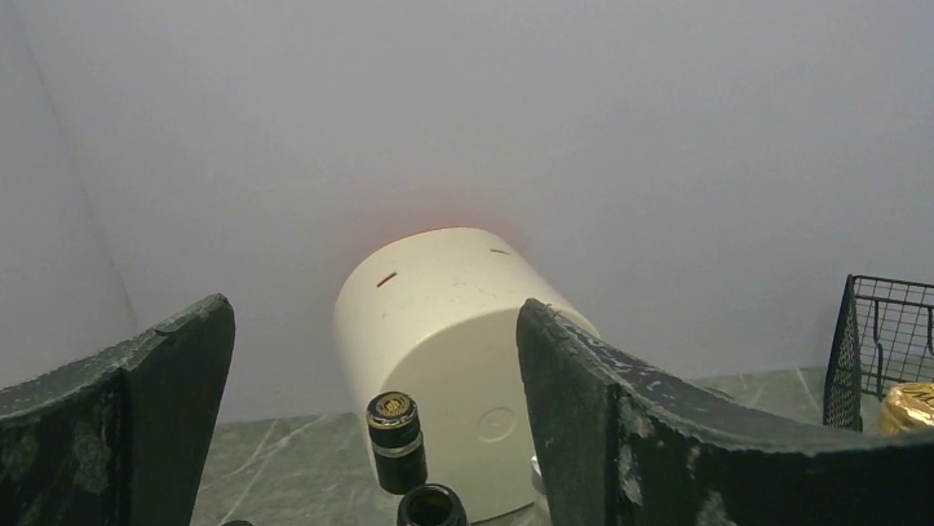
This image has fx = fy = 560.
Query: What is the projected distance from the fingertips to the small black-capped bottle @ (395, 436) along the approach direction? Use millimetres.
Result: 27 millimetres
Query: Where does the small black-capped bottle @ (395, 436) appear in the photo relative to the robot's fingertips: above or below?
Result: below
